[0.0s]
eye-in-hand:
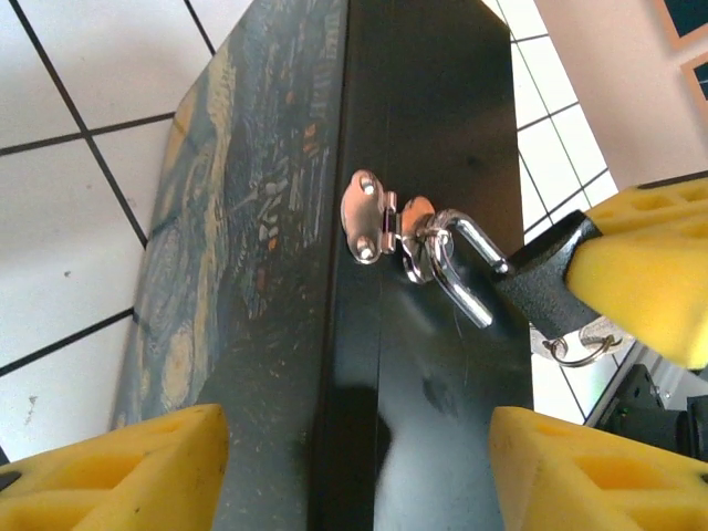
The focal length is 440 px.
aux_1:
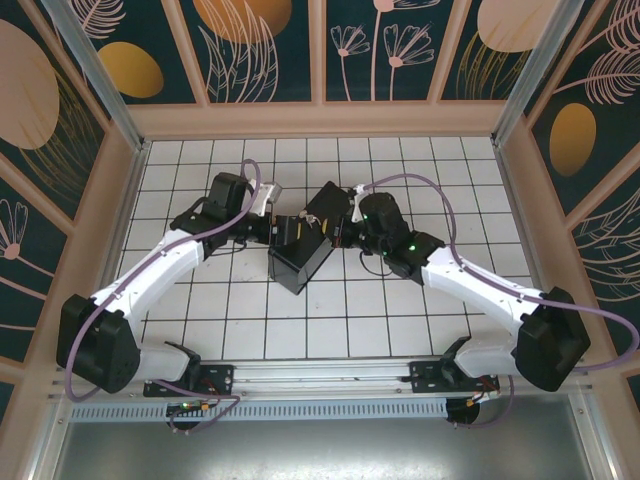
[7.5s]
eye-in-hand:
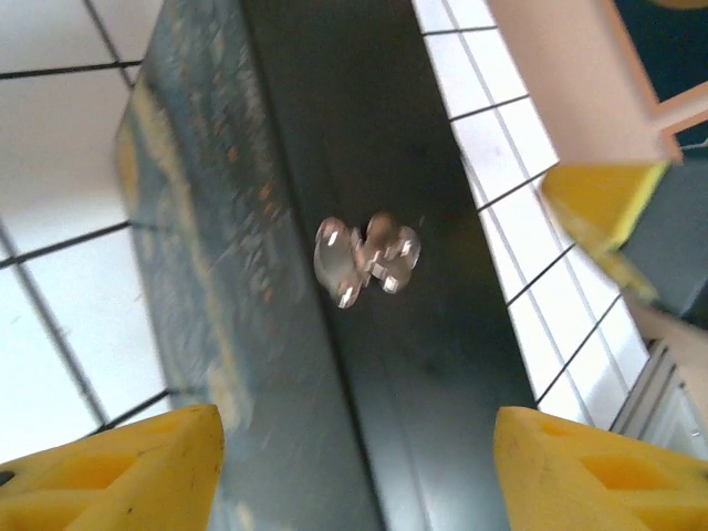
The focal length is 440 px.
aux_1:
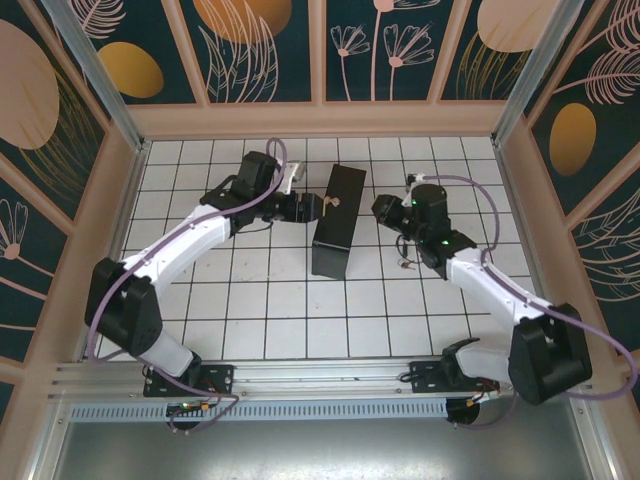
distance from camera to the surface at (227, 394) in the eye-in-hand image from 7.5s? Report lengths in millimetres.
178mm.
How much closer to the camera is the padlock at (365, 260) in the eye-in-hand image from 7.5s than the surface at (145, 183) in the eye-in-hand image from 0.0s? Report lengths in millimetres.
129mm.
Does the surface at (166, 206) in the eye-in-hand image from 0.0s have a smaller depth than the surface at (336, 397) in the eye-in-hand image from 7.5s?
No.
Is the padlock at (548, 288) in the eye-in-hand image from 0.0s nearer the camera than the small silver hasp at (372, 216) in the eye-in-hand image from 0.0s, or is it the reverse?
The small silver hasp.
